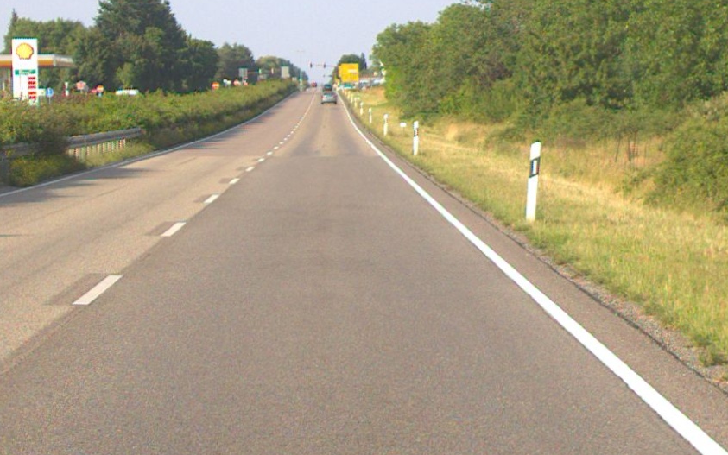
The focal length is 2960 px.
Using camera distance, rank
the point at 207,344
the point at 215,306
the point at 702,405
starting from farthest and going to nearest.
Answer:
1. the point at 215,306
2. the point at 207,344
3. the point at 702,405

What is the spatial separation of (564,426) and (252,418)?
1526 millimetres

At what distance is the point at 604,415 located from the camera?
14861 millimetres

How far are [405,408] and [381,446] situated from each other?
1.59 meters

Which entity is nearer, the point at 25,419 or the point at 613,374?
the point at 25,419

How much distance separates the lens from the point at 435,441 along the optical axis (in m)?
13.6

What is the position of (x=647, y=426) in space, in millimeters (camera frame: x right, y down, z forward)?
(1372, 956, 14363)

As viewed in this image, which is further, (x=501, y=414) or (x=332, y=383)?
(x=332, y=383)

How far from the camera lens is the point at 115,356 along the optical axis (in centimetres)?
1814

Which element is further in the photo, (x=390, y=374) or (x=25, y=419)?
(x=390, y=374)

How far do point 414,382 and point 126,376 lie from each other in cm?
166

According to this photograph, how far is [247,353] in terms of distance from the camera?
18461 mm

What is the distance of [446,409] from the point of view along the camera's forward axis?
15.0 meters

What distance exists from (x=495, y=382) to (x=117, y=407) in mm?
2479

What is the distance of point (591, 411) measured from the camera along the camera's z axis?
15.0 m

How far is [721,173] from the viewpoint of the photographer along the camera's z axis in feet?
160

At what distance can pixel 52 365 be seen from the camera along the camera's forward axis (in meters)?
17.5

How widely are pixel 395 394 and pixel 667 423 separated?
1.88 m

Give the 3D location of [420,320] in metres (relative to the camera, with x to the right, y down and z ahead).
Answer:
(0.41, 0.66, 21.06)

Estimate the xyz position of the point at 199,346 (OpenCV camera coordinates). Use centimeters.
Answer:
(-105, 76, 1892)

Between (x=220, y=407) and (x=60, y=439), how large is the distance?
1618 mm

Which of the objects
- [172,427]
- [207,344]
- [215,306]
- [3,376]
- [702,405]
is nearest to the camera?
[172,427]

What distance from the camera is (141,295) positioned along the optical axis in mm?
23885
